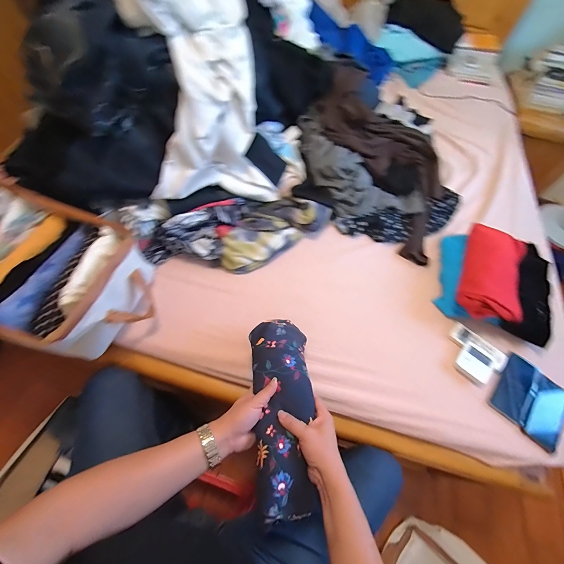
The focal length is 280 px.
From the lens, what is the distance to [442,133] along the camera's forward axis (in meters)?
1.113

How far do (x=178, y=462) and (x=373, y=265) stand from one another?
697 millimetres

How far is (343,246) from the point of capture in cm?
86.9

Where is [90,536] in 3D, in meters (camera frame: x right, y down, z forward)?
(-0.236, 0.313, 0.345)

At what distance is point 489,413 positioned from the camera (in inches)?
24.88

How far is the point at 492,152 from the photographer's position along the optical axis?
1.061 meters

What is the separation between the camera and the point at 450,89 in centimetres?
122.0

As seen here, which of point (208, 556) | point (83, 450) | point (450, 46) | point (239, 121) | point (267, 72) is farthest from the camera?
point (450, 46)

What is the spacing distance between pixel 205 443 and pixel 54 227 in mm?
613

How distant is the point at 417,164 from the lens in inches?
35.22

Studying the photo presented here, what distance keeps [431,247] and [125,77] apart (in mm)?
890

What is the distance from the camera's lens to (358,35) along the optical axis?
1.129 m

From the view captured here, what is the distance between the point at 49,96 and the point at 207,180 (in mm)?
342

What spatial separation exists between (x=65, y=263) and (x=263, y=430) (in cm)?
56.3

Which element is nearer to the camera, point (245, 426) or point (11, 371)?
point (245, 426)

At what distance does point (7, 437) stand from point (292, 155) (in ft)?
4.727

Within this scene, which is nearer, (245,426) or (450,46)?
(245,426)

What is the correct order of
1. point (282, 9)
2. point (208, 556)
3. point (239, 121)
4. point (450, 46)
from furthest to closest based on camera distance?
1. point (450, 46)
2. point (282, 9)
3. point (239, 121)
4. point (208, 556)

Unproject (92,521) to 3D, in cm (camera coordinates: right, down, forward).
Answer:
(-23.8, 30.0, 35.1)

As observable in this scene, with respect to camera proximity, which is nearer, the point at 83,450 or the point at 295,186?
the point at 83,450

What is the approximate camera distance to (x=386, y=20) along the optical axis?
1255 mm

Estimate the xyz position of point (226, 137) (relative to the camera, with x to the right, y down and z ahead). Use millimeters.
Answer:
(-139, -364, 705)

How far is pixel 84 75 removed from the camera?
0.542 m
